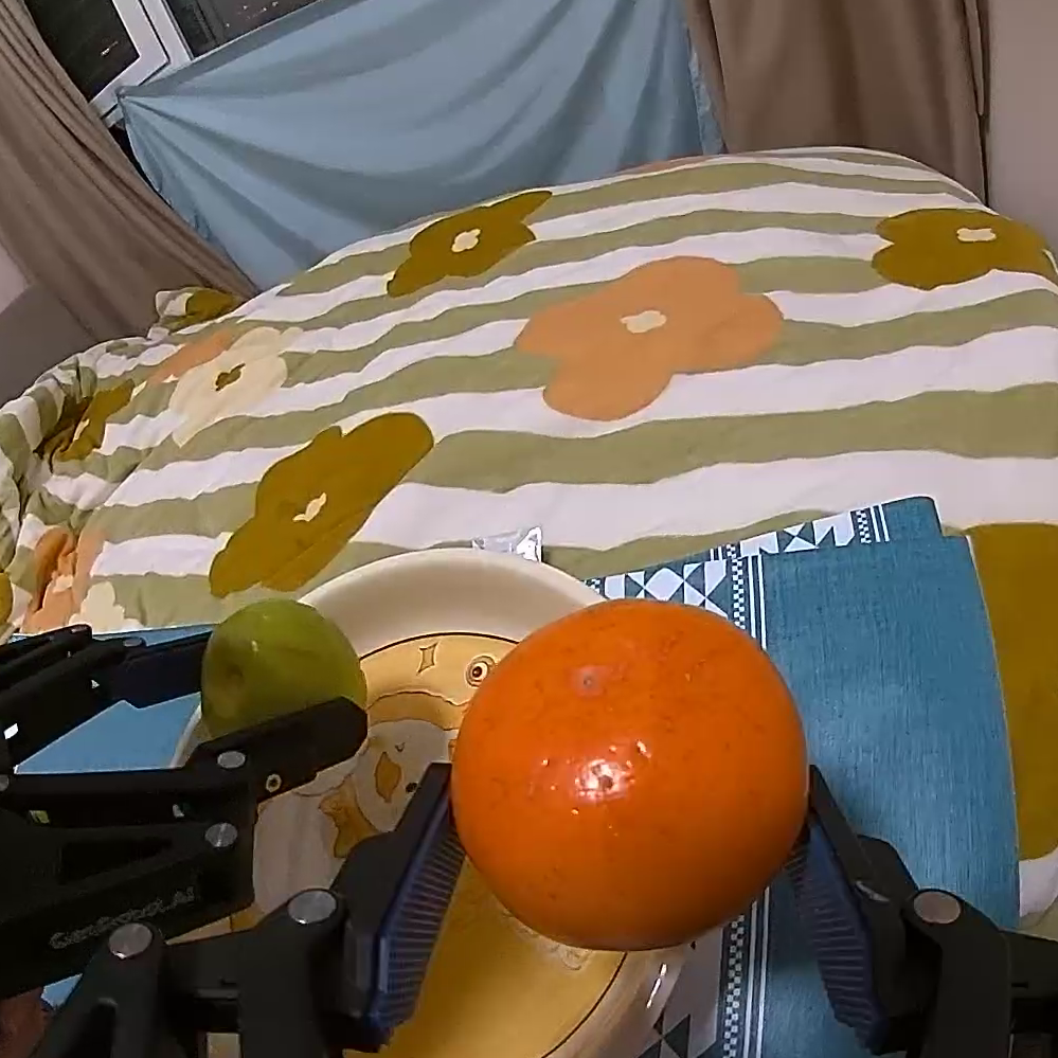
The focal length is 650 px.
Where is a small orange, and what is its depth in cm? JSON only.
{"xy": [631, 750], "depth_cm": 8.5}
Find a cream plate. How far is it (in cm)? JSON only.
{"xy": [520, 1018], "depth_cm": 15.5}
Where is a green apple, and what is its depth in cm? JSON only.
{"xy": [273, 659], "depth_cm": 16.4}
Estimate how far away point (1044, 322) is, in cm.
46.4
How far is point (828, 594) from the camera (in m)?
0.21
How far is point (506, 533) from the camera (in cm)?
53.7
